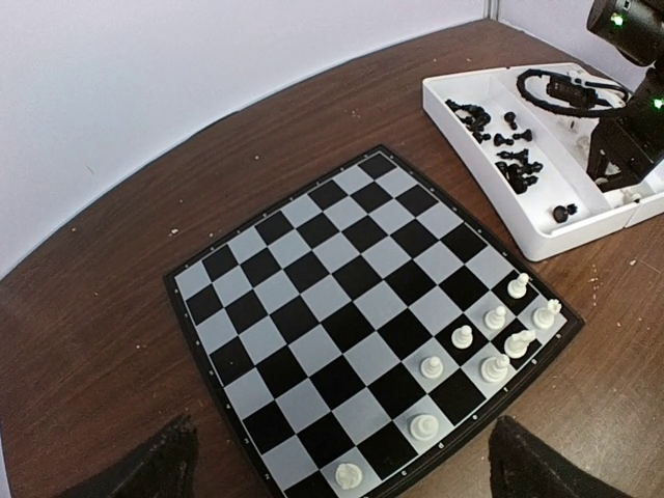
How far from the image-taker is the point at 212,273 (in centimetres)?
32.0

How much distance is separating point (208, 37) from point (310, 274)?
1.286 ft

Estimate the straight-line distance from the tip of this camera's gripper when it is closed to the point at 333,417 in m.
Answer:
0.155

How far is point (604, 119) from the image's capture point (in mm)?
238

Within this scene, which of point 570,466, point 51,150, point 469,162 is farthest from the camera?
point 51,150

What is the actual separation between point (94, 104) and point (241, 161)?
248 millimetres

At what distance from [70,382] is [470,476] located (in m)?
0.406

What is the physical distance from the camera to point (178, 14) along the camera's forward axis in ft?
1.201

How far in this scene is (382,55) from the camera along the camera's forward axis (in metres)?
0.536

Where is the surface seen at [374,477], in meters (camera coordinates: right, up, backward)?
(0.022, -0.150, -0.208)

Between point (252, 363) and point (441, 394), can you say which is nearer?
point (441, 394)

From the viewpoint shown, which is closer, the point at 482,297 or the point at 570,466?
the point at 570,466

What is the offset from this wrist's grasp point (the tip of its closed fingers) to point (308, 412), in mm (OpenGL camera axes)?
(-25, -59, -146)

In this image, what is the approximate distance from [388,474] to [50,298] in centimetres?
46.8

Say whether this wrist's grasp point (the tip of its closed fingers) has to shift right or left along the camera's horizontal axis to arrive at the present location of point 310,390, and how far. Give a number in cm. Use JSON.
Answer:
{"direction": "left", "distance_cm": 2.4}

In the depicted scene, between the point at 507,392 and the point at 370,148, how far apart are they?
28.3 cm

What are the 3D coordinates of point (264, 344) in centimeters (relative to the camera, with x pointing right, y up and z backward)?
(-6.3, -6.9, -27.3)

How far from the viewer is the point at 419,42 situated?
555 mm

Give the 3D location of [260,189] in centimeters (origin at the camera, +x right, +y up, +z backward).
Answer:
(-9.3, 8.1, -39.2)

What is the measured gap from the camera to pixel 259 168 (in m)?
0.413

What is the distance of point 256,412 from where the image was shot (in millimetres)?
244

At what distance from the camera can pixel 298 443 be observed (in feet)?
0.748

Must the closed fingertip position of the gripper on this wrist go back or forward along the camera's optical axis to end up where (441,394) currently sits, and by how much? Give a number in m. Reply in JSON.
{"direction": "forward", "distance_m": 0.139}

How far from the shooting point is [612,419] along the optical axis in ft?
0.672

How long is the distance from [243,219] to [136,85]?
0.282 metres

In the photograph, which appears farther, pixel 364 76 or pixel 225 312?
pixel 364 76

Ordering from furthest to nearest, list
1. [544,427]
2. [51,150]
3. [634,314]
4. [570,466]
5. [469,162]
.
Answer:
[51,150], [469,162], [634,314], [544,427], [570,466]
